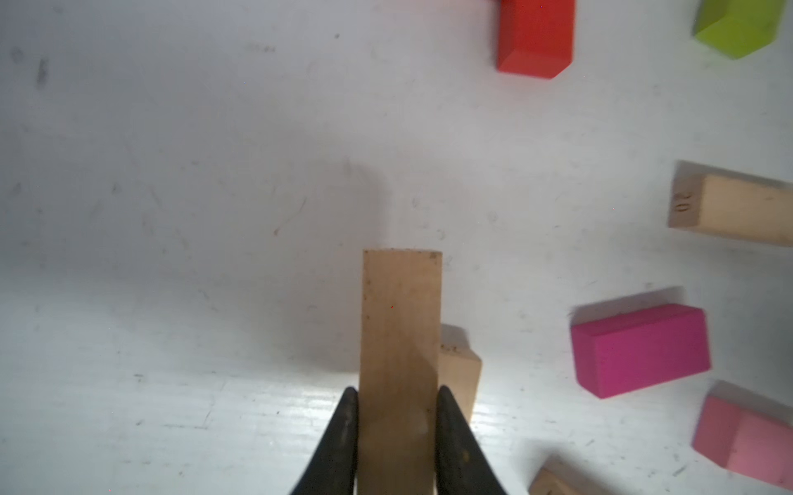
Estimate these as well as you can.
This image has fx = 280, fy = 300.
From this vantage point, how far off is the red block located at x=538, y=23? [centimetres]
I'd estimate 11.9 cm.
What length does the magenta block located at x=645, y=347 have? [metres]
close to 0.062 m
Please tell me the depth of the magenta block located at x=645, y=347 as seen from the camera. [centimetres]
Depth: 12.8 cm.
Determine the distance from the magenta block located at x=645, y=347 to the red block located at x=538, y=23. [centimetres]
They're about 14.4 cm apart.
